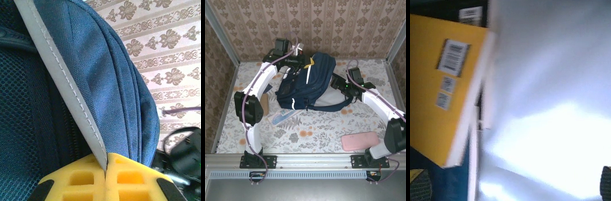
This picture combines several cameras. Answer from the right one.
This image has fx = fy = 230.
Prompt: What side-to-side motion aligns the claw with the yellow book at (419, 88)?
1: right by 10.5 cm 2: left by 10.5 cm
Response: 2

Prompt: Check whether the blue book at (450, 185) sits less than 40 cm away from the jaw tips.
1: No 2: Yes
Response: 2

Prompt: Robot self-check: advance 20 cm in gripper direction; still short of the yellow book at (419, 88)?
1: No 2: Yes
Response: 1

